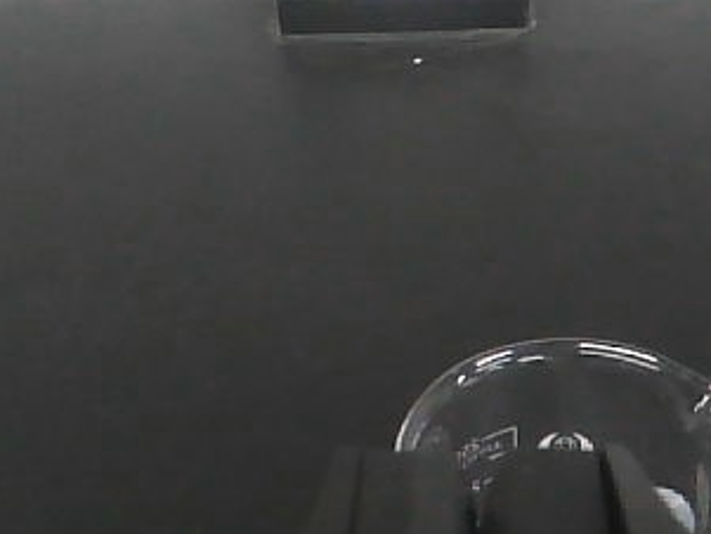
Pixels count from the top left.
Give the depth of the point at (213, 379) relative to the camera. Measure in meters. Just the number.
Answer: 0.430
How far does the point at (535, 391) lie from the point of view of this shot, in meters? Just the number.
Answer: 0.283
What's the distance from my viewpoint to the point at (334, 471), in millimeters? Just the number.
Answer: 109
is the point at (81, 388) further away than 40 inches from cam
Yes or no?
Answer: no
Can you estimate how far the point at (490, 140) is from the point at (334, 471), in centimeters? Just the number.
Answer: 46.6
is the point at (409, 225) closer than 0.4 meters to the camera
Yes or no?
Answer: no
